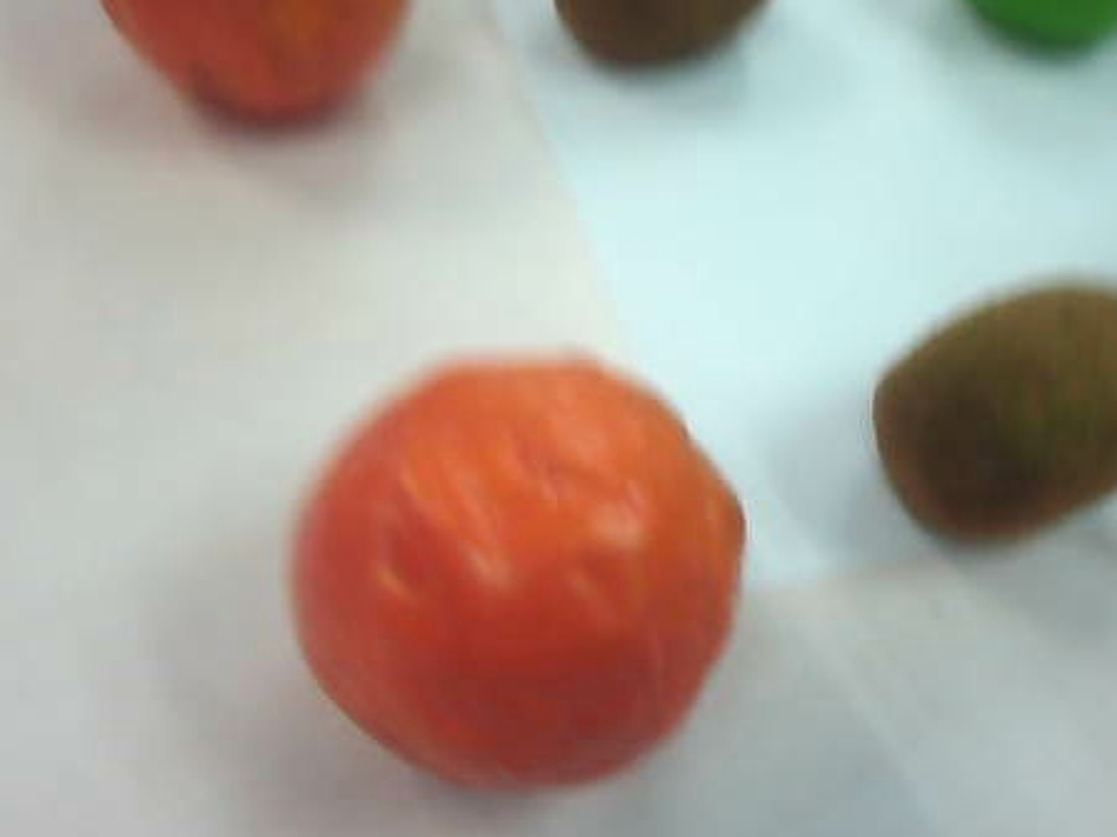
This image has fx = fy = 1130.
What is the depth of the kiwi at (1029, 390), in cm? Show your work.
True size ≈ 4.6 cm
Edges: (987, 305), (1086, 504)
Size in the image = √((1086 - 987)² + (504 - 305)²) = 222 px
Depth = focal length · true size / size in the image = 1130 · 4.6 / 222 = 23.4 cm
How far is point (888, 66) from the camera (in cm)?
37.0
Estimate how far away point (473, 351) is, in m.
0.27
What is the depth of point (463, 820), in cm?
20.5
